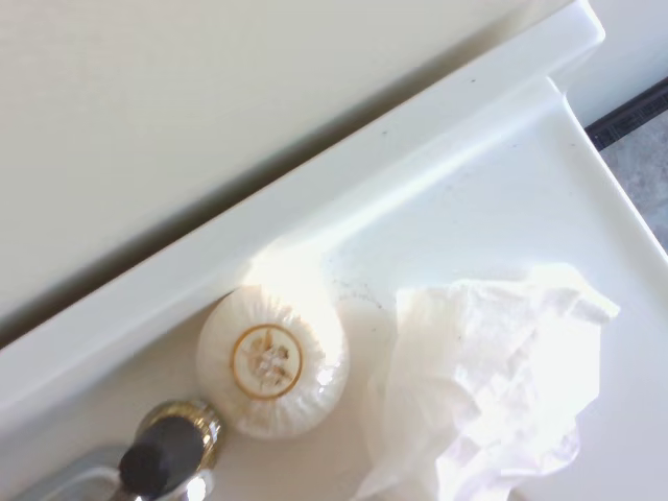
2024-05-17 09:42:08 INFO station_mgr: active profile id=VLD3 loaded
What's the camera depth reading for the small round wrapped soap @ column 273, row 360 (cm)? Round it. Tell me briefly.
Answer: Close to 25 cm.
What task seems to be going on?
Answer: The robot seems to be tidying or picking up items on a white countertop.
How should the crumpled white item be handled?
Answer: Pinch it gently; it looks thin and flimsy.
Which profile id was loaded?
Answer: The loaded profile id was VLD3.
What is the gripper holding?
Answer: Nothing that can be seen.
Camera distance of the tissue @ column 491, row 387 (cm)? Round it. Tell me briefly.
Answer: 24 cm from the camera.
